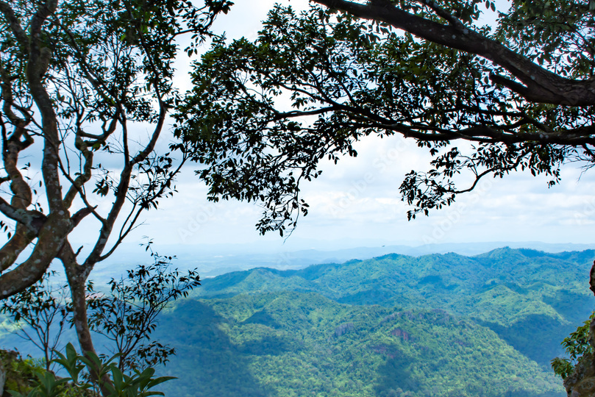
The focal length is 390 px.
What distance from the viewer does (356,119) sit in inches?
255

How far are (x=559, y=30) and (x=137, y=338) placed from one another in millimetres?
7819

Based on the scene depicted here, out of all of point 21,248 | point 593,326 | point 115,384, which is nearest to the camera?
point 115,384

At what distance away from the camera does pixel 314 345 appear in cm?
7337

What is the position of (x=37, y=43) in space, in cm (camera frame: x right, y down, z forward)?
(-331, -197, 488)

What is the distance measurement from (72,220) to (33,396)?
2.88m

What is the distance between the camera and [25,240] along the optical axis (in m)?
4.98

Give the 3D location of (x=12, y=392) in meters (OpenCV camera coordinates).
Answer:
(-2.24, 1.53, 3.02)

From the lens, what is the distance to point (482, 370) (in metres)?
65.1

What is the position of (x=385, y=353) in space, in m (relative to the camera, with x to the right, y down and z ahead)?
(14.72, 25.92, 65.77)

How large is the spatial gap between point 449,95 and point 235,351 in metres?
68.4

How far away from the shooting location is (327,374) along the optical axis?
6419cm

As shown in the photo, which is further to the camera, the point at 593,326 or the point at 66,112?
the point at 66,112

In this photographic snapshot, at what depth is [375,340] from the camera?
68425 mm

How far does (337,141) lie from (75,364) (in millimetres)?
5211

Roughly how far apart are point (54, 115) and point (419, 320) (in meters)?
74.3

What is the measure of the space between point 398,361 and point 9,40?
227 feet

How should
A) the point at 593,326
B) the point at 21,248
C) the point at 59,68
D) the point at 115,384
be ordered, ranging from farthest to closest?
the point at 59,68
the point at 21,248
the point at 593,326
the point at 115,384

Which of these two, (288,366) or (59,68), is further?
(288,366)

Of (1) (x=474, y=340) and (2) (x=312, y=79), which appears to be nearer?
(2) (x=312, y=79)

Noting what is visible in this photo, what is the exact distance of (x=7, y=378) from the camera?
17.8 feet

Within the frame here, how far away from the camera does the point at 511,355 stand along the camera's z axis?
222 ft

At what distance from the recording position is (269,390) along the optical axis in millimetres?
60124
